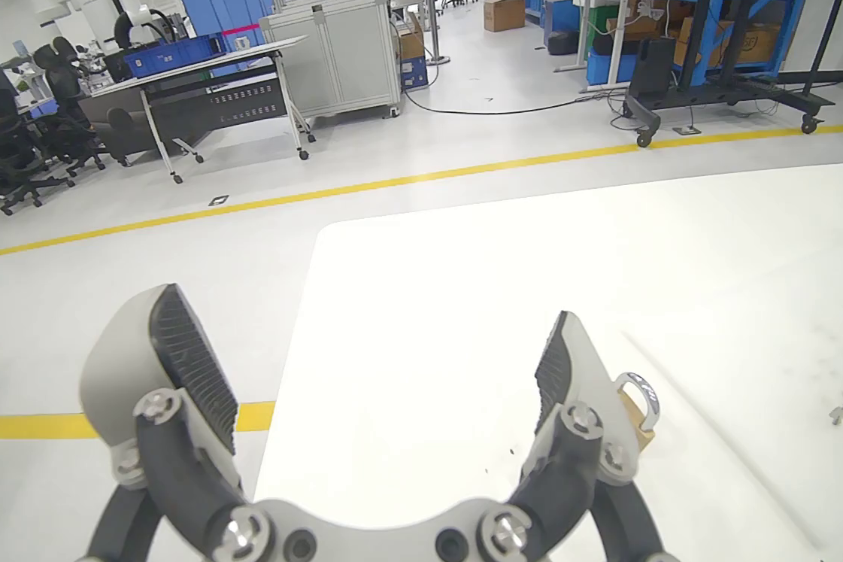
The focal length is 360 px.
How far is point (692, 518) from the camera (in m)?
0.223
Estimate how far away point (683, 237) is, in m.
0.399
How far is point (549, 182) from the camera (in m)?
1.828
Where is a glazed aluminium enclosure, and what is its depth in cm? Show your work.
Position in the image: (329, 52)
Edge pixels: (272, 13), (388, 0)
Size in the image = sqrt((388 - 272)^2 + (13 - 0)^2) = 117 px
Real size: about 83.7 cm
Distance from the camera = focal length * real size / size in the image = 360 * 83.7 / 117 = 257.5 cm
